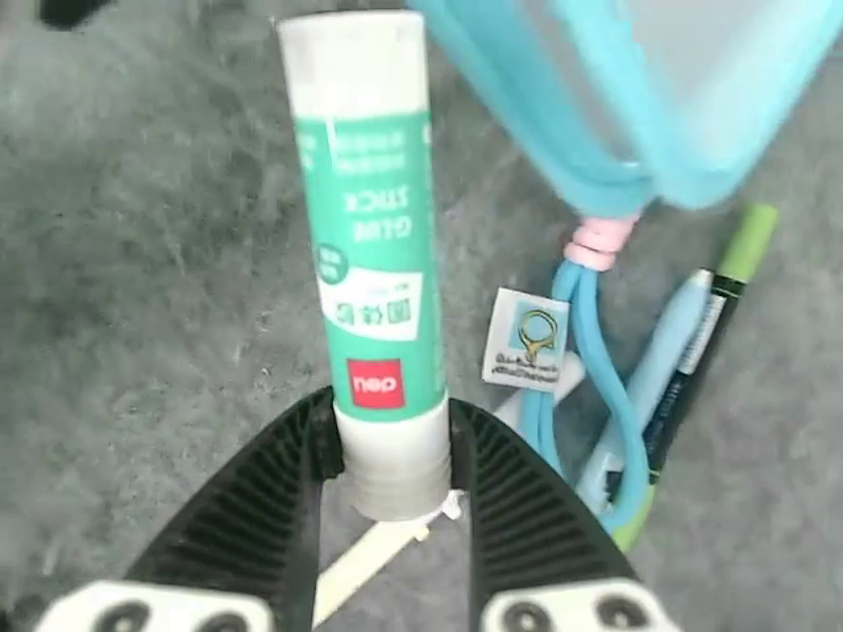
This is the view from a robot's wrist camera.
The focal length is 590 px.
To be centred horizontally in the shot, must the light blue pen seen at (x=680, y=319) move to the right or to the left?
Left
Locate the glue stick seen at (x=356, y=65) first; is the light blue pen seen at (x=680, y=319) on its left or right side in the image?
Right
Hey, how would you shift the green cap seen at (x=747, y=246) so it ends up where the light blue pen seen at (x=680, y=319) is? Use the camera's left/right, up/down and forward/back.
2.0 cm left, 2.3 cm down and 0.4 cm forward
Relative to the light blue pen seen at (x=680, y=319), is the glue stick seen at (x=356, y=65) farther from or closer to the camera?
Closer
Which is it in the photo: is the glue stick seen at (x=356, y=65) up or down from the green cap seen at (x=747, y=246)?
Up
